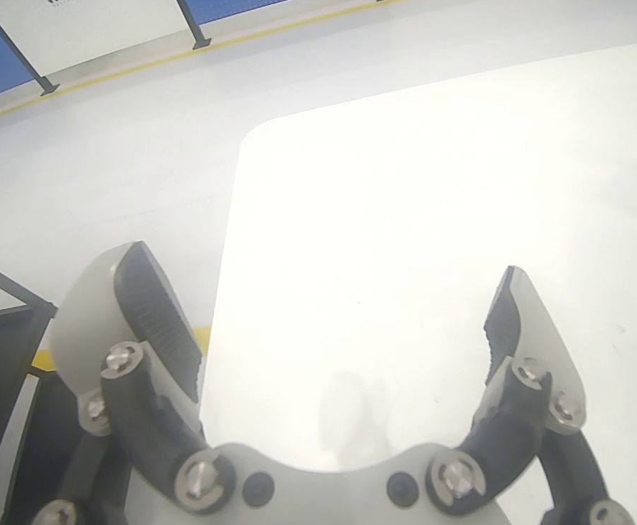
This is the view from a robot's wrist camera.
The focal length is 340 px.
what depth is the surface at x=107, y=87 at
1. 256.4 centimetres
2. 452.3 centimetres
1
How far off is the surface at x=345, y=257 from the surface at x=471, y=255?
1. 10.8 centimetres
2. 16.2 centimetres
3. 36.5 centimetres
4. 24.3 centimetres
1
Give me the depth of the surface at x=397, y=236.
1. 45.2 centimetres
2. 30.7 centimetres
2
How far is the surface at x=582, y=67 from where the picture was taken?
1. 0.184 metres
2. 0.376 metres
2
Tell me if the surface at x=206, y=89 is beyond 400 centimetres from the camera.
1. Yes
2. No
2
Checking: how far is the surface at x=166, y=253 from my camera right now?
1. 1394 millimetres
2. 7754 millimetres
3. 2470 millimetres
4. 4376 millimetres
1
